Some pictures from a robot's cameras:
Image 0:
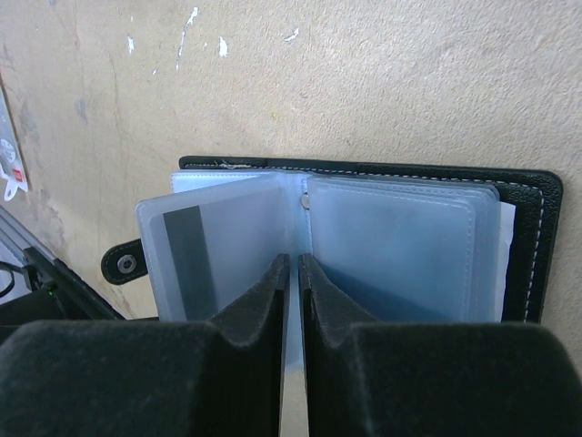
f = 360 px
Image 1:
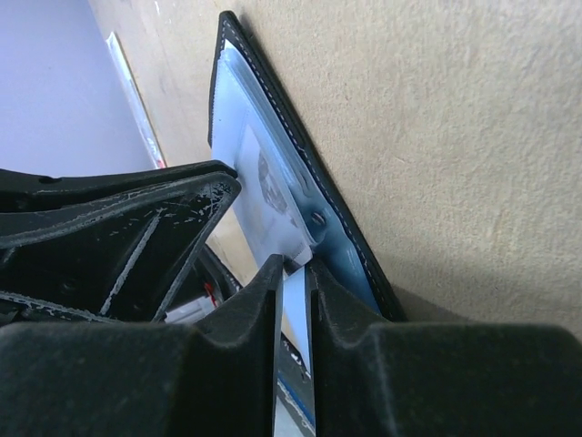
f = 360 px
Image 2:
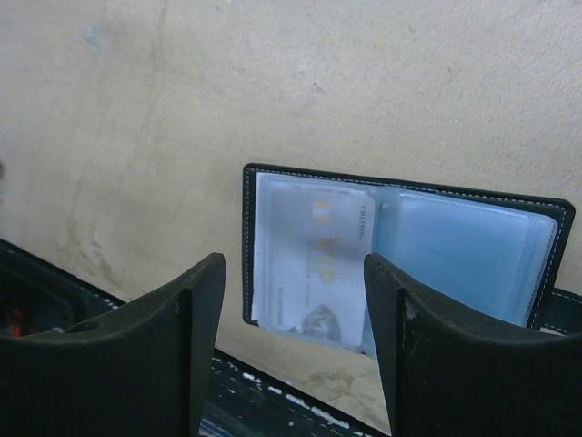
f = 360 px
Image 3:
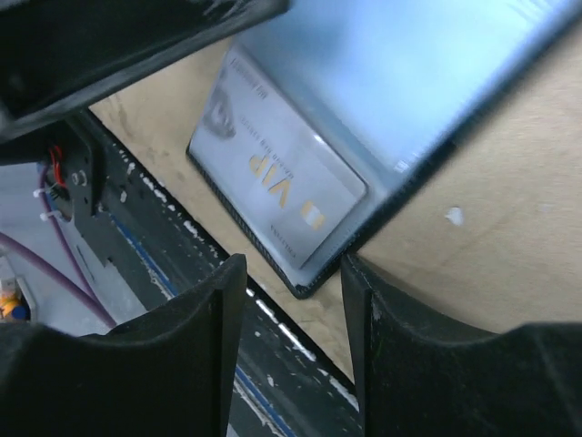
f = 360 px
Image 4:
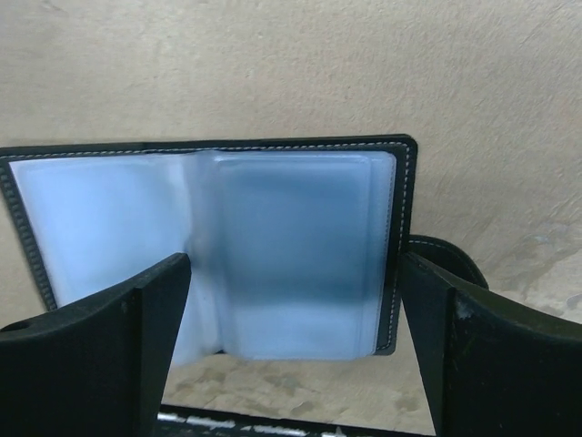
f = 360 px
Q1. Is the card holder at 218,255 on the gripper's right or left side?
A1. left

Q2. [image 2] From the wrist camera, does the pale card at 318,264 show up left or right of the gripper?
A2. right

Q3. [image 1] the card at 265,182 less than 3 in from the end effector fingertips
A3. yes

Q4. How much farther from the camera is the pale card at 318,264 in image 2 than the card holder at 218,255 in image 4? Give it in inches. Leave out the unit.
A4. 1.8

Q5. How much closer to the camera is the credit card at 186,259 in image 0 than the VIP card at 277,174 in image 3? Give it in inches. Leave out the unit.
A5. 0.9

